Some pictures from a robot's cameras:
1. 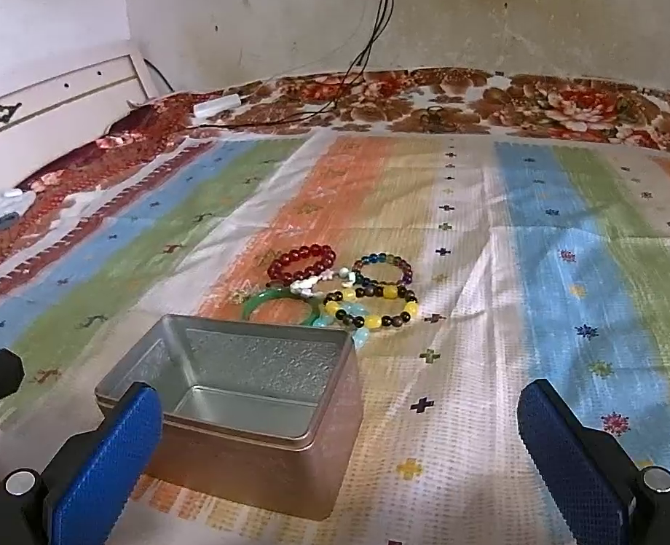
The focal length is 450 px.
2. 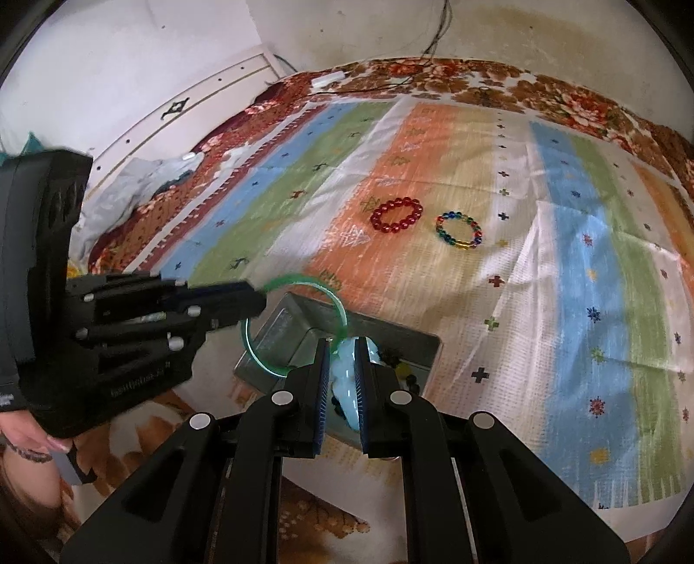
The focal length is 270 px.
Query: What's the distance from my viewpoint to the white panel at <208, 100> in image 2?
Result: 81.2 cm.
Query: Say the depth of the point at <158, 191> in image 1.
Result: 75.4 cm.
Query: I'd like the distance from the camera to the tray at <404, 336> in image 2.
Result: 19.7 cm.
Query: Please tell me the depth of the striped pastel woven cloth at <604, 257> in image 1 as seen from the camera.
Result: 43.7 cm.
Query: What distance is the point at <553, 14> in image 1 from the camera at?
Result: 94.1 cm.
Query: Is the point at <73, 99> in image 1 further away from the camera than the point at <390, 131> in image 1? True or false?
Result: True.
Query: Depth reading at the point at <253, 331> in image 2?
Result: 29.3 cm.
